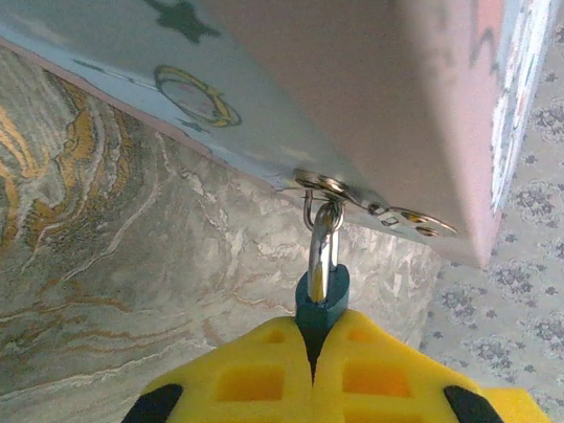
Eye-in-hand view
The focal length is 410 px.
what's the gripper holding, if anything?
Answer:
a small padlock with a dark body
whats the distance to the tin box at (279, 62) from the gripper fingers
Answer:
66mm
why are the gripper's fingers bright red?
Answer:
they aren't red, the gripper's fingers are yellow.
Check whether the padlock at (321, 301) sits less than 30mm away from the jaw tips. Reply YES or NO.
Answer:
YES
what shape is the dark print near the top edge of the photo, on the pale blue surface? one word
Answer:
star
